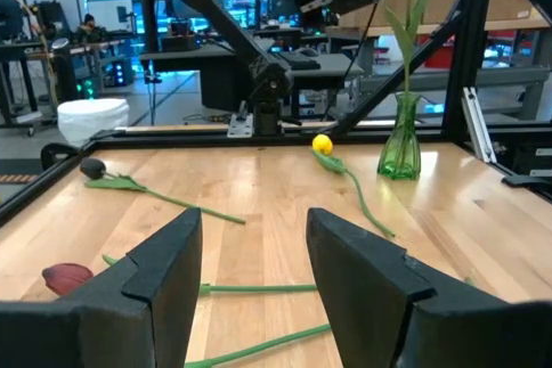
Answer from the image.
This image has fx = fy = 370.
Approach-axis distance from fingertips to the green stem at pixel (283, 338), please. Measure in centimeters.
Around 13.7 centimeters

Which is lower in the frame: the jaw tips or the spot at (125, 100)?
The jaw tips

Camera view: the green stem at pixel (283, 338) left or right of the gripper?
Right

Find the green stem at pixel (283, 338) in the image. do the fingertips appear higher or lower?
Higher

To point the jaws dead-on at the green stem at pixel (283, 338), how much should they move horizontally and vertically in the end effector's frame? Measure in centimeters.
Right by 3.7 centimeters, down by 17.8 centimeters

